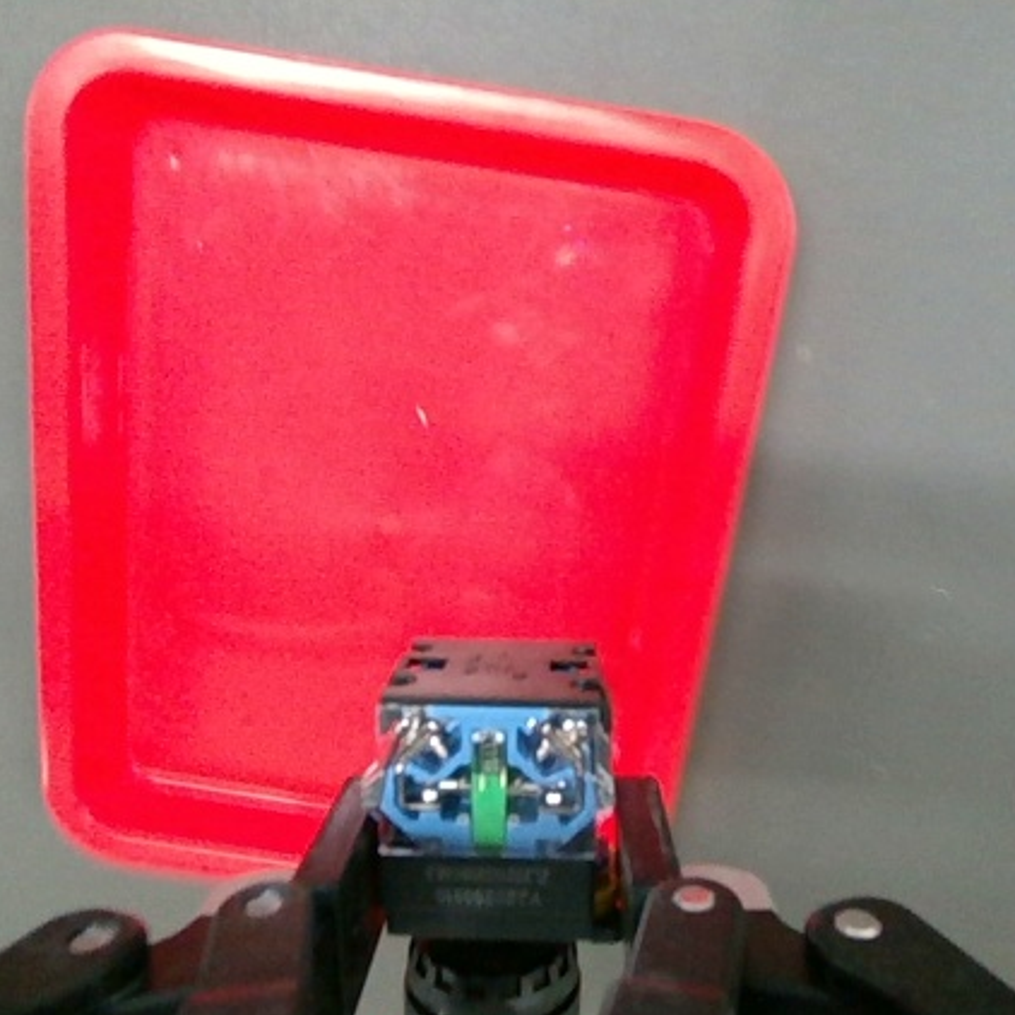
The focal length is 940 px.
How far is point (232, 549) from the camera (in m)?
0.38
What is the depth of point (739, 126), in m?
0.33
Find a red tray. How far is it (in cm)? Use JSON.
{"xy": [402, 354], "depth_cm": 35.2}
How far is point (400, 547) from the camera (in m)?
0.38
